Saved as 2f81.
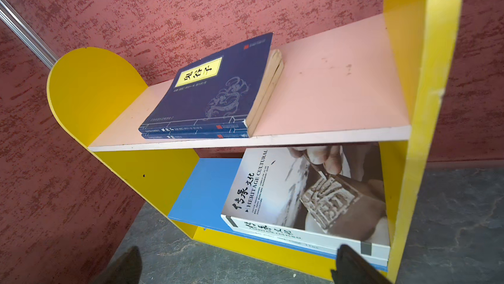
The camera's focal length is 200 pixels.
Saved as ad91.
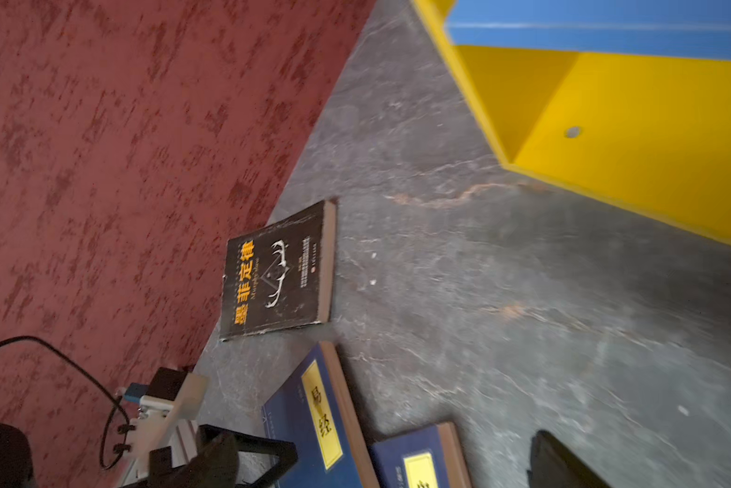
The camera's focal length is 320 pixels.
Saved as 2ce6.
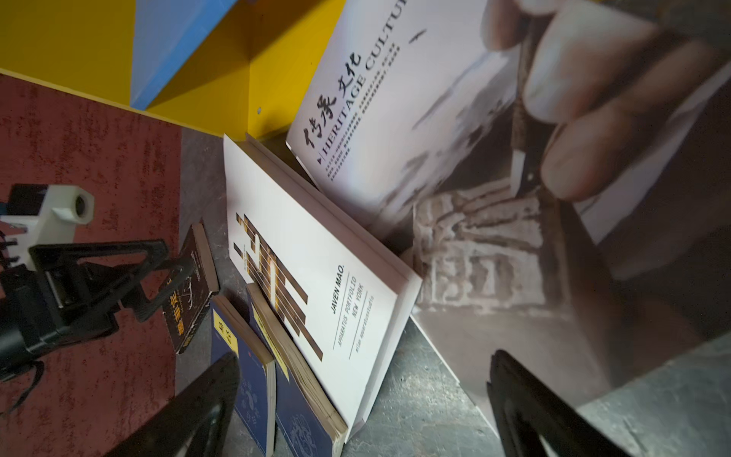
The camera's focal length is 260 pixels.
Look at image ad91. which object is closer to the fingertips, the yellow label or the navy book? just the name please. navy book
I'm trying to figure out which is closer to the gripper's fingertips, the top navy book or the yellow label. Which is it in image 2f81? top navy book
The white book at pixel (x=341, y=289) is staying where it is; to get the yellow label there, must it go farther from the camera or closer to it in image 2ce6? closer
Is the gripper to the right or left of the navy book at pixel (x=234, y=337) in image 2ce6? right
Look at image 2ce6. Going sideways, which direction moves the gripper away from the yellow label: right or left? right
